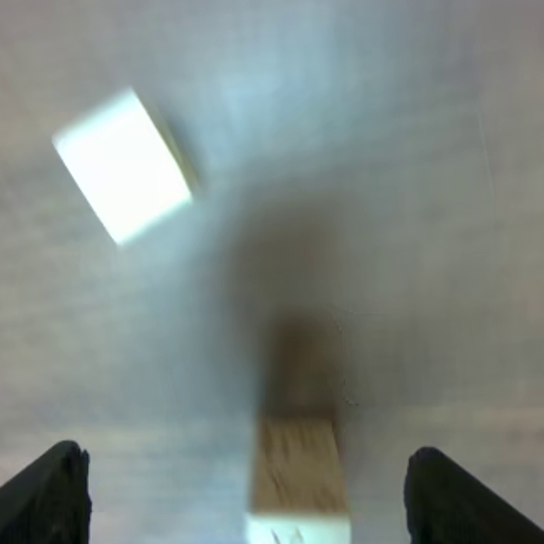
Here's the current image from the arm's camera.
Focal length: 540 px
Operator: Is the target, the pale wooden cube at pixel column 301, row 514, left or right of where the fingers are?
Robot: right
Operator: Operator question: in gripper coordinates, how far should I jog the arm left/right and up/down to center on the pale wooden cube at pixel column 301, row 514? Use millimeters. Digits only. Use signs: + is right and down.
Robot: 12, 61
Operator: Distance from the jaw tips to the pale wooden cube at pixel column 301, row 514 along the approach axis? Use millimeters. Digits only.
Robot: 45
